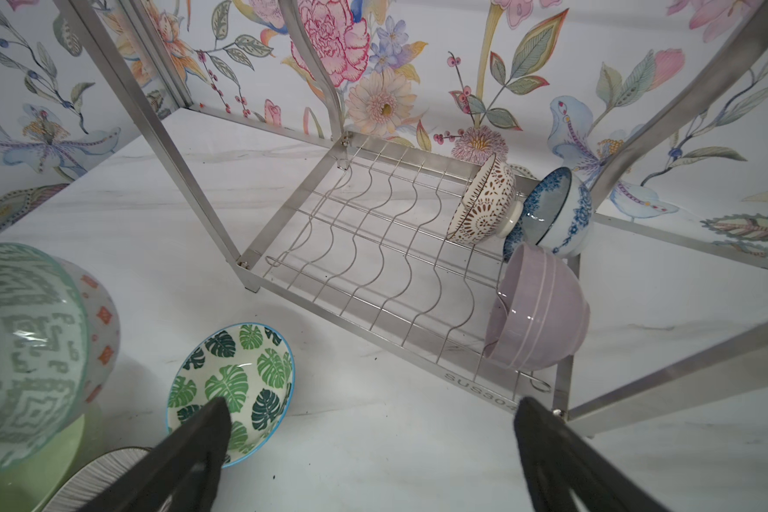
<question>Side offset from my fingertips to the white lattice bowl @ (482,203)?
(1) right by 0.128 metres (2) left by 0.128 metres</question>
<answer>(1)</answer>
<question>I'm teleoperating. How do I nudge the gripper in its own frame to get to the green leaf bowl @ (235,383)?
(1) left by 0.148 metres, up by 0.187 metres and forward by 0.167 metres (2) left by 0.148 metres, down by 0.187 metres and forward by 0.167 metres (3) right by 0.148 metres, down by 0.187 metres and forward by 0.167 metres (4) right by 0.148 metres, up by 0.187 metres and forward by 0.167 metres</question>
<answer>(2)</answer>
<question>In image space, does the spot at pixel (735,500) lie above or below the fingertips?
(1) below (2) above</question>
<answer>(1)</answer>
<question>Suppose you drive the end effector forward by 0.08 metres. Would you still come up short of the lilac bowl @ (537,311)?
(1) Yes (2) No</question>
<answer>(1)</answer>
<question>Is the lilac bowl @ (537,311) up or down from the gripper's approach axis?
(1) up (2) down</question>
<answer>(2)</answer>
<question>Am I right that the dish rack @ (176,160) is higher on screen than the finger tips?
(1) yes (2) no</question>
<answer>(1)</answer>
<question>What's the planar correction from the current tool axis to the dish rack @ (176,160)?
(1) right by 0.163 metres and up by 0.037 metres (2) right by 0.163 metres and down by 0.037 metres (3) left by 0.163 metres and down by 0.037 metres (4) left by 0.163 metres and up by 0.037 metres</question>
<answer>(4)</answer>
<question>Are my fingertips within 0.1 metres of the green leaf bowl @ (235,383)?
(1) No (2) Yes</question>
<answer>(1)</answer>
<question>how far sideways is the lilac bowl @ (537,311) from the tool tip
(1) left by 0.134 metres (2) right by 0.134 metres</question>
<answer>(2)</answer>
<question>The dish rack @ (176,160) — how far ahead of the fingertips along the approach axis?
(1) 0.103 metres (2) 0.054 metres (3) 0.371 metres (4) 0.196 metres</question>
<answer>(4)</answer>
